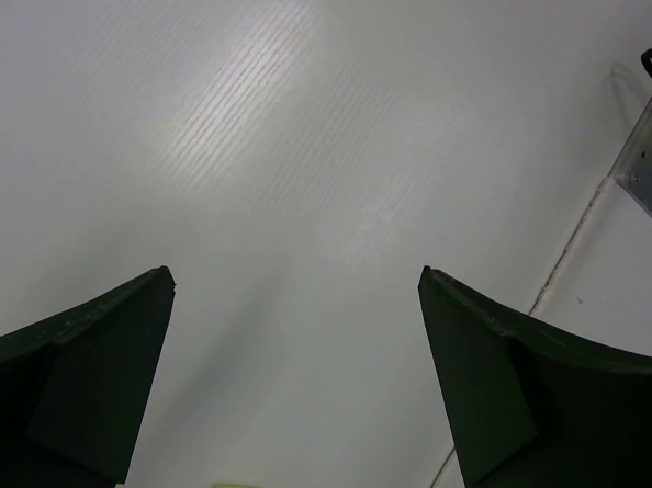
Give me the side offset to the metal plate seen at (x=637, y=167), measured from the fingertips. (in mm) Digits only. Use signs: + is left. -334
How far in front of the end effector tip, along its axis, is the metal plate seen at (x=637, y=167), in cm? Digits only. 23.6
